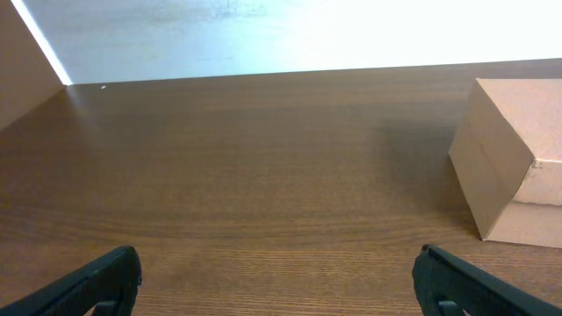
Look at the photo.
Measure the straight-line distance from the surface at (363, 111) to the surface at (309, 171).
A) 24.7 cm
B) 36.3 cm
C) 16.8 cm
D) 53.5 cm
C

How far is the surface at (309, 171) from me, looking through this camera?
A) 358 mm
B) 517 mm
A

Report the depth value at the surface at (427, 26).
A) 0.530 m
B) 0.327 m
A

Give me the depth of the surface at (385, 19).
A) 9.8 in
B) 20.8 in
B

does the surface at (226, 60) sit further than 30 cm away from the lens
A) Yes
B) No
A

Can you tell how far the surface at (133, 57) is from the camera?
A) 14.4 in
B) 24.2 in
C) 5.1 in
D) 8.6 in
B

